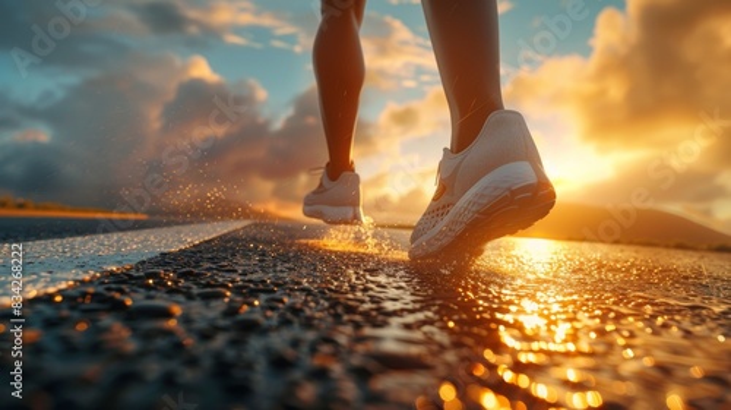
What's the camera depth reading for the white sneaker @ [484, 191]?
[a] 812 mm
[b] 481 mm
[a] 812 mm
